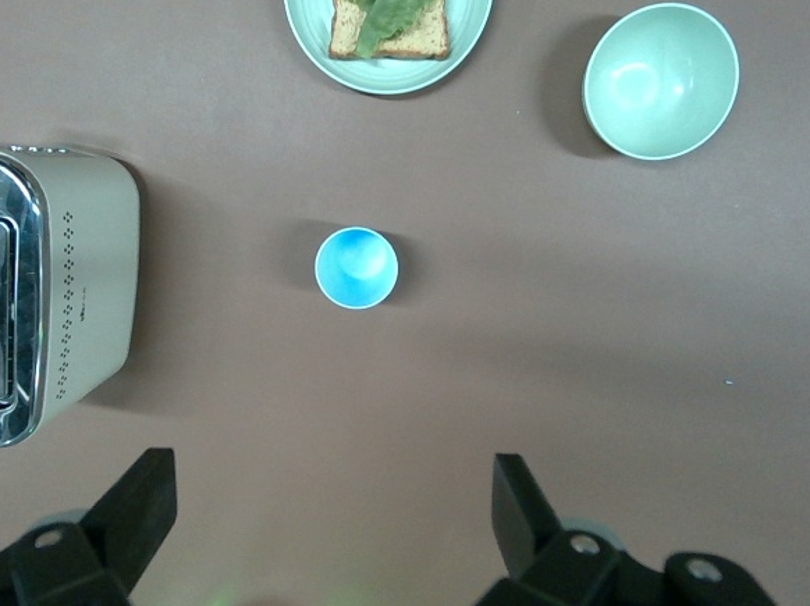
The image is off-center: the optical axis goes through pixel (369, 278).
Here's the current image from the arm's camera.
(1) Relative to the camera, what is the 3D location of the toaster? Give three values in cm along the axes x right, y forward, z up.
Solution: (-25.9, 40.8, 3.9)
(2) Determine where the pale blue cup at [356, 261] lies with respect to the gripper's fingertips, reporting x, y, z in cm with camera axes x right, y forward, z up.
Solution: (-0.2, 41.2, 8.0)
